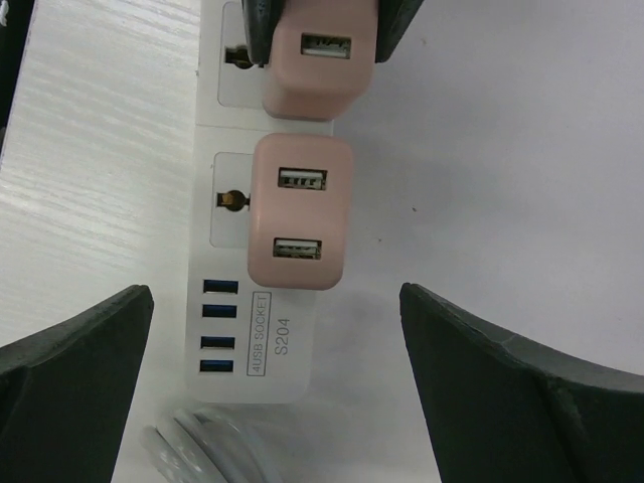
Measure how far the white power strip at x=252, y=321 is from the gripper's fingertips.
Approx. 1.4 centimeters
